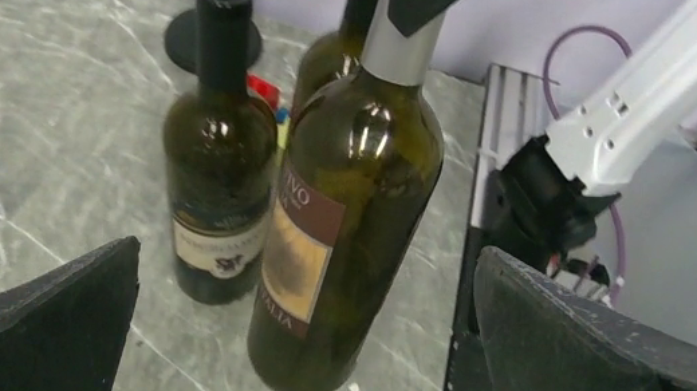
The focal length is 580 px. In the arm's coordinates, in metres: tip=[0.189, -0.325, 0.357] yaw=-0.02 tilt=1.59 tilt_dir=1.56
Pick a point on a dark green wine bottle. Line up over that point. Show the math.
Dark green wine bottle: at (221, 130)
Where the gripper would land: below the image
Error right in the image ≈ -0.040 m
Error up in the image ≈ 0.164 m
Image right, in the arm's axes = (cos(yaw), sin(yaw)) = (cos(-0.02), sin(-0.02)) = (1.000, -0.020)
Image up, in the arm's axes = (-sin(yaw), cos(yaw)) = (0.020, 1.000)
Move = error right × image right + error up × image up = -0.040 × (1.000, -0.020) + 0.164 × (0.020, 1.000) = (-0.037, 0.165) m
Target = tip + move = (0.189, -0.325) + (-0.037, 0.165) = (0.152, -0.160) m
Length of the move = √((-0.037)² + 0.165²) = 0.169 m
Lined up before the move (within 0.02 m)? 0.169 ≥ 0.02, so no
